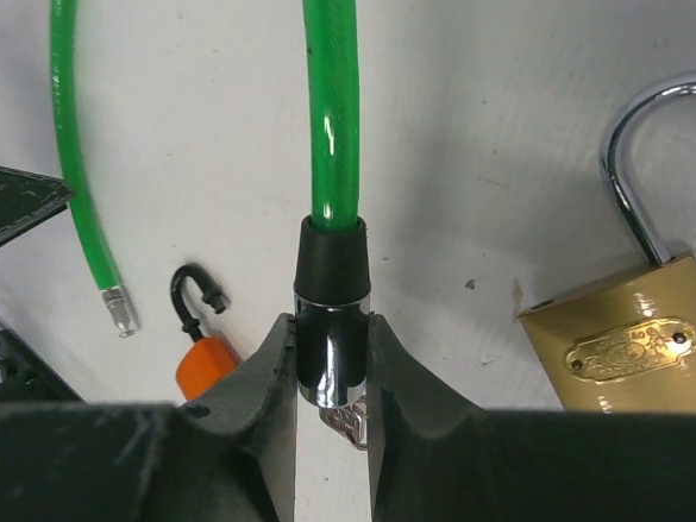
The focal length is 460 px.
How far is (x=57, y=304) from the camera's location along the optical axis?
1.233 feet

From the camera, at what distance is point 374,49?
0.547 feet

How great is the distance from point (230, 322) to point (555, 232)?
0.169 meters

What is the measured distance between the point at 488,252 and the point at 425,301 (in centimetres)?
3.2

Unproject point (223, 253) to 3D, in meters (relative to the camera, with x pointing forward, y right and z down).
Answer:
(0.239, -0.065, -0.004)

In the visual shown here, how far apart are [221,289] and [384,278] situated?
0.102 m

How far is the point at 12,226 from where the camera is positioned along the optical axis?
0.848 ft

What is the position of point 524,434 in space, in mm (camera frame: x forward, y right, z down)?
(35, 13, 13)

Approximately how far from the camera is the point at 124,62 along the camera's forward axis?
0.254m

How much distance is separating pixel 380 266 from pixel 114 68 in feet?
0.649

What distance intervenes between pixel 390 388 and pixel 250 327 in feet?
0.532

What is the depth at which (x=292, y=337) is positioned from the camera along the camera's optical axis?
4.80 inches

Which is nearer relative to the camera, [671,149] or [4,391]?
[671,149]

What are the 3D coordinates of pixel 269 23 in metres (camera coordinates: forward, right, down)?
(0.191, -0.032, -0.098)

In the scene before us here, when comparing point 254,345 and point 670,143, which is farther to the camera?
point 254,345

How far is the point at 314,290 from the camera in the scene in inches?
4.87

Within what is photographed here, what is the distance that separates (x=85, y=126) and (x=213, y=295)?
0.151 m

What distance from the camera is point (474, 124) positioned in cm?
15.2

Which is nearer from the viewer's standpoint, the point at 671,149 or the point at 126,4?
the point at 671,149

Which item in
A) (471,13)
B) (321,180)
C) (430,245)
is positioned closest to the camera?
(321,180)

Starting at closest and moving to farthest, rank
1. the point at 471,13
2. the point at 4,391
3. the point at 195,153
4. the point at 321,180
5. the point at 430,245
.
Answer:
the point at 321,180
the point at 471,13
the point at 430,245
the point at 195,153
the point at 4,391

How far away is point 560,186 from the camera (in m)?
0.141

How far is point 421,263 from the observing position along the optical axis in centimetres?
17.4
